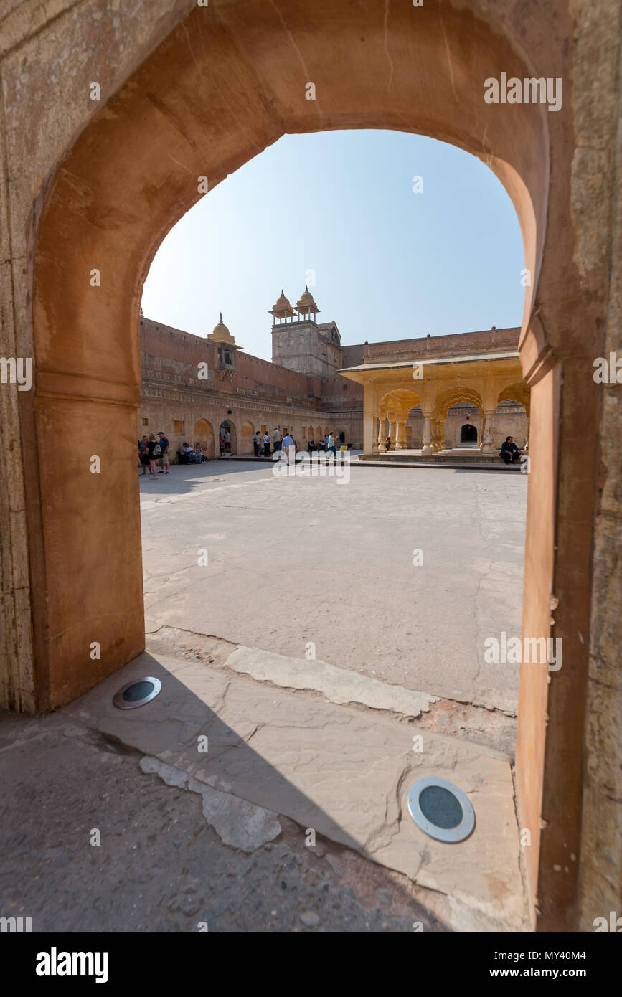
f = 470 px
Prompt: Is the width of the circular ground light at (x=440, y=810) above 40 centimetres?
Response: No

Prompt: How far from the camera would you say the circular ground light at (x=440, y=810) is? Reply in plain English.
Response: Around 149 centimetres.

